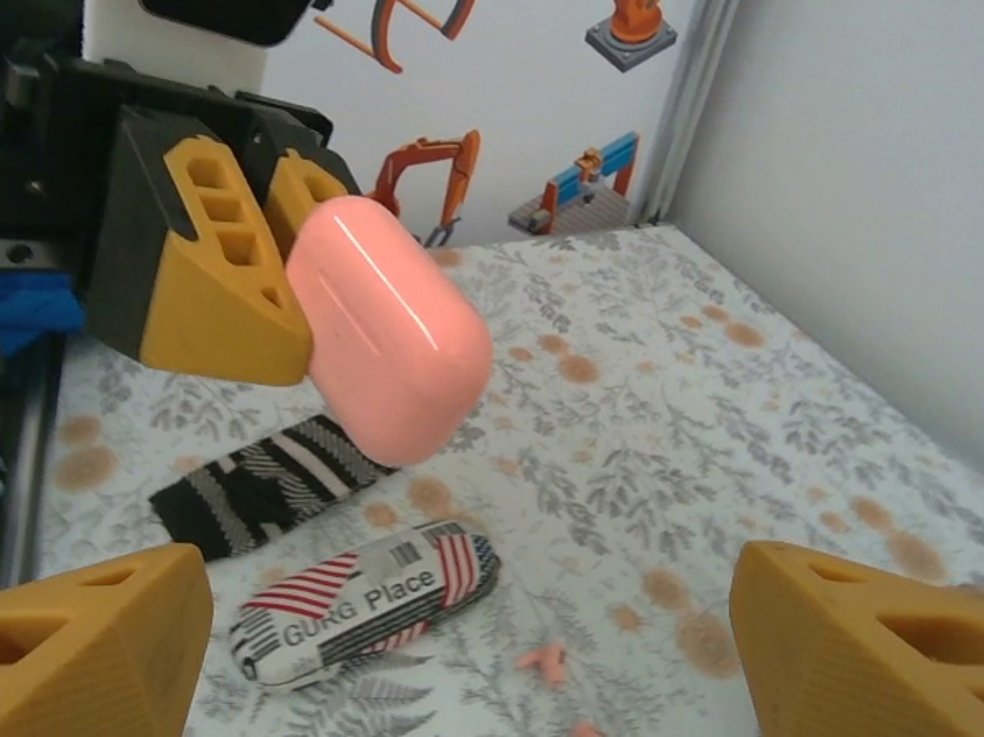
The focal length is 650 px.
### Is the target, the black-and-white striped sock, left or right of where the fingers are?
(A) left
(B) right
(A) left

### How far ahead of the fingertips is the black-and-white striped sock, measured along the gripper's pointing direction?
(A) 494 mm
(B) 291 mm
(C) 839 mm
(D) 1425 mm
(B) 291 mm

